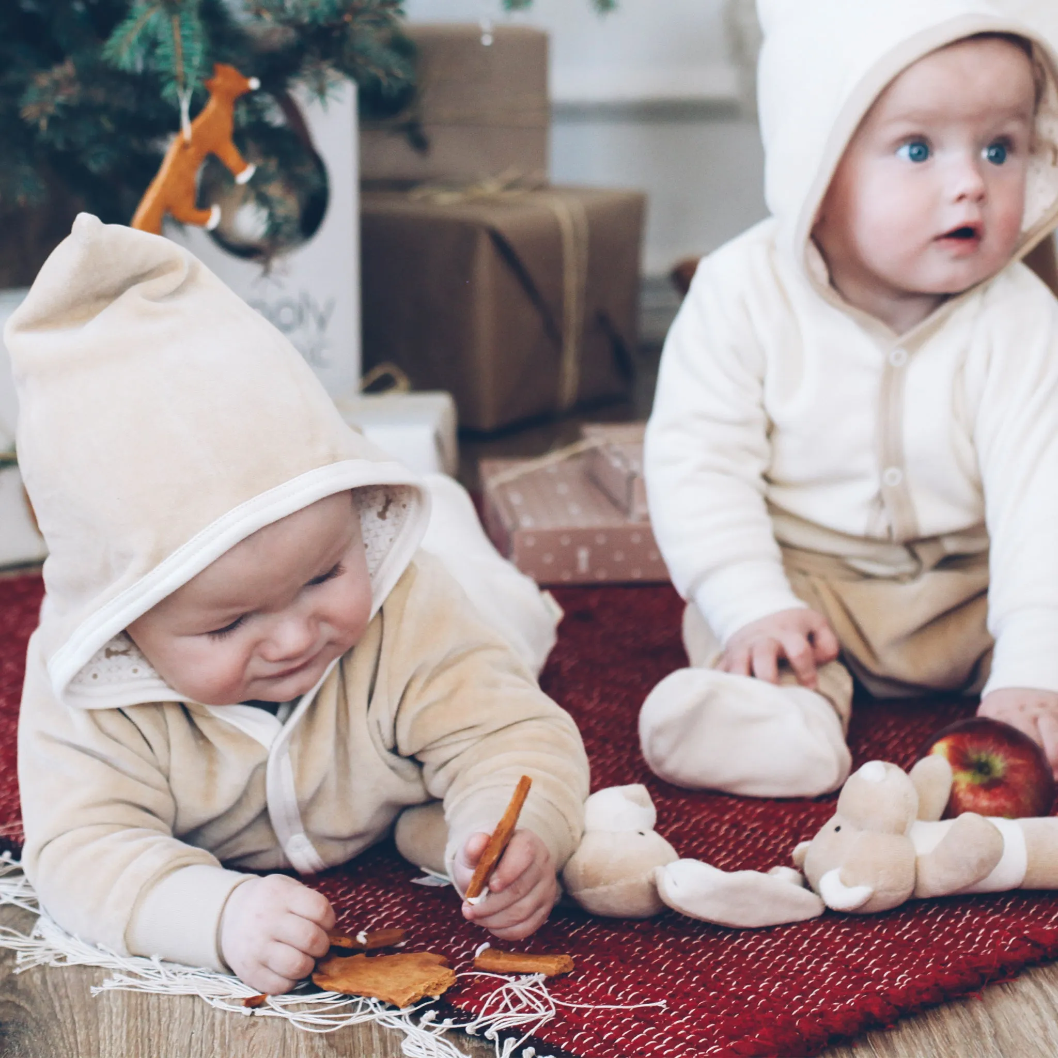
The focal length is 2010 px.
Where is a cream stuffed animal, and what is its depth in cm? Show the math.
Position in the image: (655, 867)
Opposite edges: (581, 845), (820, 913)
Apparent size = sqrt((820 - 581)**2 + (913 - 845)**2) = 248 px
True size ~ 14.3 cm
Distance from the camera = focal length * true size / apparent size = 2010 * 14.3 / 248 = 115.9 cm
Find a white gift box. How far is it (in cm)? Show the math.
Position in the image: (315, 263)
Opposite edges: (328, 390), (335, 90)
Apparent size = sqrt((335 - 328)**2 + (390 - 90)**2) = 300 px
True size ~ 27.6 cm
Distance from the camera = focal length * true size / apparent size = 2010 * 27.6 / 300 = 184.9 cm
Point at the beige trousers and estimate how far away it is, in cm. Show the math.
Position in the image: (885, 623)
Opposite edges: (684, 625), (984, 621)
Apparent size = sqrt((984 - 684)**2 + (625 - 621)**2) = 300 px
True size ~ 20.9 cm
Distance from the camera = focal length * true size / apparent size = 2010 * 20.9 / 300 = 140.0 cm
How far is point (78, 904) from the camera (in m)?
1.13
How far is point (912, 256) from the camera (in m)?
1.33
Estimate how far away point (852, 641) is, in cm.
139.9
